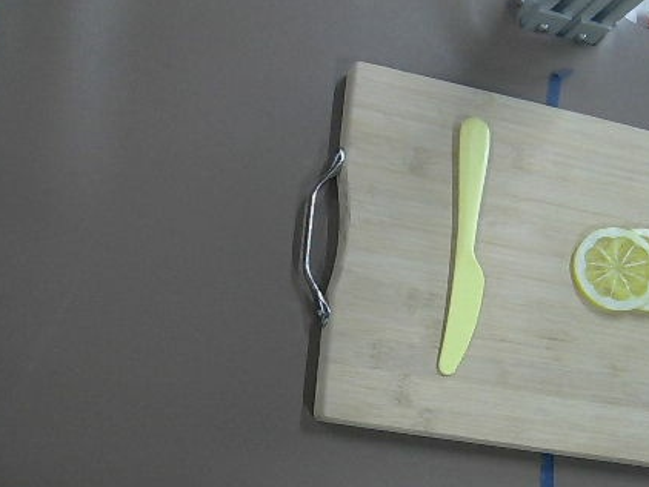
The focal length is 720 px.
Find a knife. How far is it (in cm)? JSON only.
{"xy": [463, 251], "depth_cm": 46.8}
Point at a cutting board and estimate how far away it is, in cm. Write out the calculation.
Location: (622, 389)
Edge pixels: (517, 449), (566, 111)
Size in pixels = √((566 - 517)² + (449 - 111)²) = 342 px
True size ≈ 24.2 cm
Distance = focal length × true size / size in pixels = 720 × 24.2 / 342 = 50.9 cm
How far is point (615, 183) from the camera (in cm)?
50.5
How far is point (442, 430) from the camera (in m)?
0.445
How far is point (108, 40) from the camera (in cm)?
45.4
